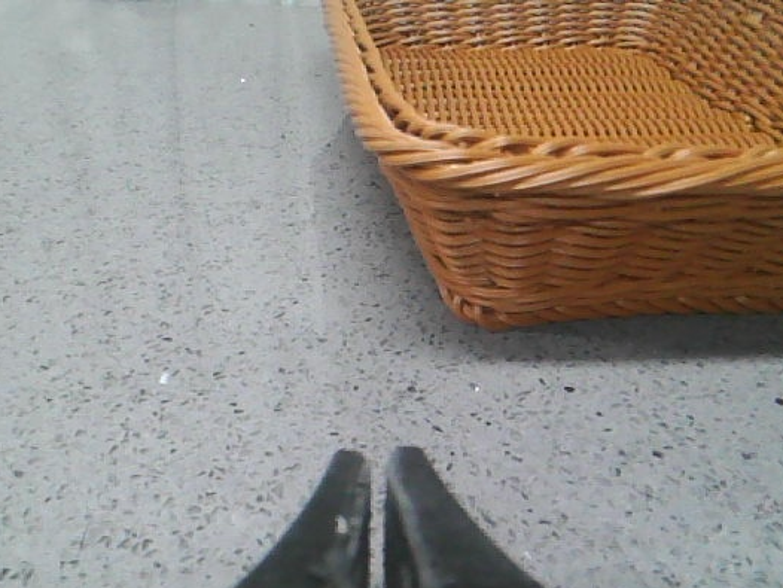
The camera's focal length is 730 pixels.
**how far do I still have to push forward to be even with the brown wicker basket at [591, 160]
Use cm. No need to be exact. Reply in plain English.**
8 cm or so.

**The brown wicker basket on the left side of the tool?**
no

